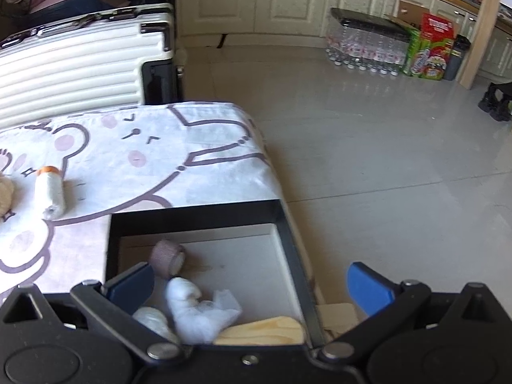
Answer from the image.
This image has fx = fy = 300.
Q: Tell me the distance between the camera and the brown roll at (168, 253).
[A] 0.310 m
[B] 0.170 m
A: A
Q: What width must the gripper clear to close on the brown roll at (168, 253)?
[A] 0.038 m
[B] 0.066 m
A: A
